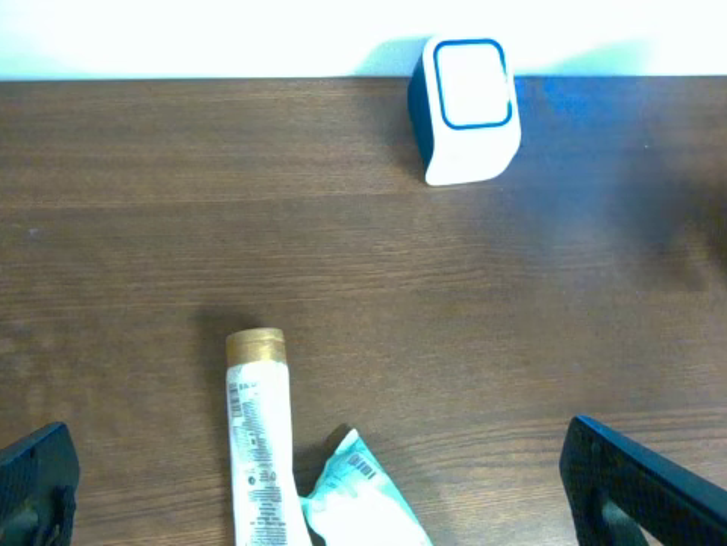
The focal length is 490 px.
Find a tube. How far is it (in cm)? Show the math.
Position in the image: (268, 517)
Edges: (230, 440), (291, 436)
Size in the image = √((291 - 230)² + (440 - 436)²) = 61 px
Actual size ≈ 4.6 cm
Depth = focal length · actual size / size in the image = 490 · 4.6 / 61 = 37.0 cm
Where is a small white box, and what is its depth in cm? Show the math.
Position in the image: (464, 112)
Edges: (453, 38), (473, 181)
Size in the image = √((473 - 453)² + (181 - 38)²) = 144 px
Actual size ≈ 13.7 cm
Depth = focal length · actual size / size in the image = 490 · 13.7 / 144 = 46.6 cm
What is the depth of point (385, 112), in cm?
53.1
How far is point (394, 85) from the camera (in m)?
0.546
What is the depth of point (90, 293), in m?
0.426
